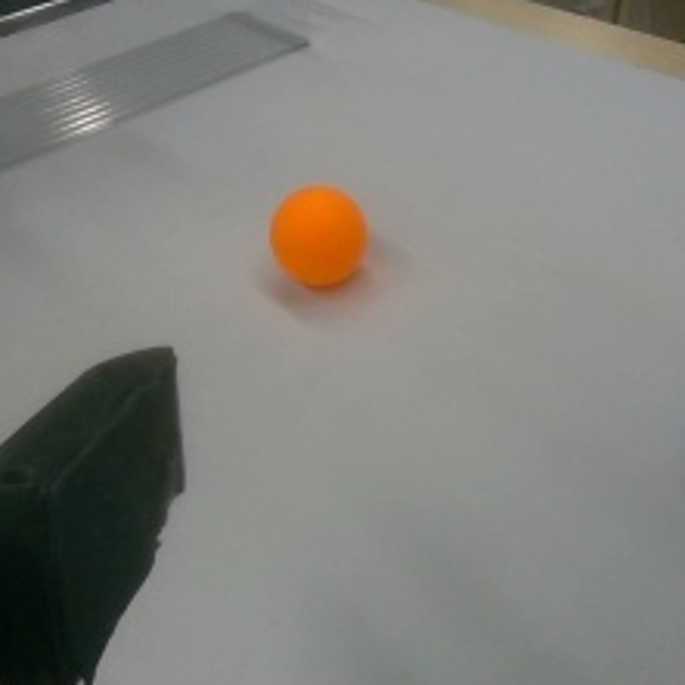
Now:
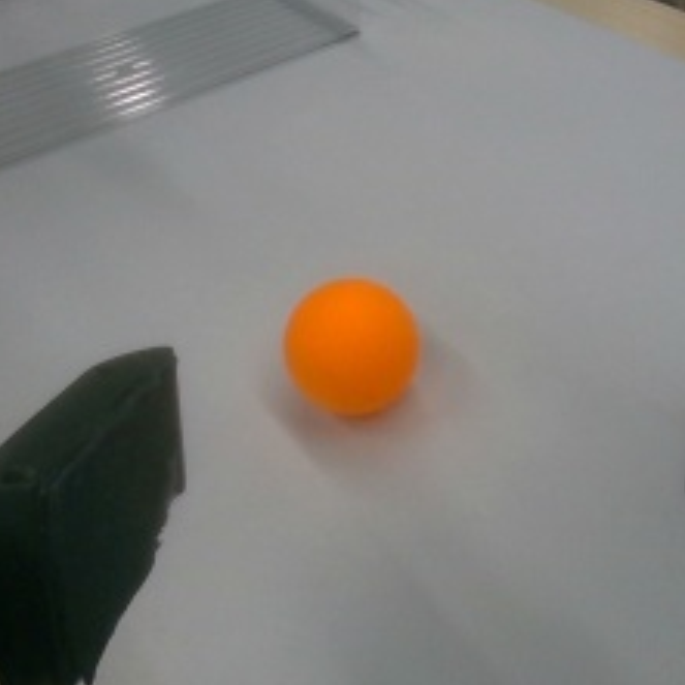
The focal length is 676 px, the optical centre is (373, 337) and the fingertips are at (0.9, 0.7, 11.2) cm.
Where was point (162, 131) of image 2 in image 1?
[160, 122]
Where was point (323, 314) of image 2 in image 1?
[298, 208]
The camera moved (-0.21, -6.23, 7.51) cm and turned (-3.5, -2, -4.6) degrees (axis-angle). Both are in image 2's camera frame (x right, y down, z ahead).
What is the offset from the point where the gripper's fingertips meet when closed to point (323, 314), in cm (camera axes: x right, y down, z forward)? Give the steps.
Same point in image 1: (298, 208)
Lens distortion: small
Without the rotation = (298, 208) rotated by (3.5, 2, 4.6) degrees = (333, 160)
Parallax in y = 160 - 314 = -154 px
Pixels from centre = 160 - 337 = -177 px
Depth = (focal length * move down - pixels from centre * move ahead) / parallax = (676 * (-6.23) - (-177) * 7.51) / (-154) = (-4211.48 - (-1329.27)) / (-154) = -2882.21 / (-154) = 18.7 cm
Right of the camera = (x - centre x) * depth / focal length = (323 - 373) * 18.7 / 676 = -1.4 cm
Down from the camera = (y - centre y) * depth / focal length = (314 - 337) * 18.7 / 676 = -0.6 cm
Offset = (right, down, depth) - fingertips = (-1.4, -0.6, 18.7) - (0.9, 0.7, 11.2) = (-2.3, -1.3, 7.5) cm
Would closing now pinch that exact spot? no
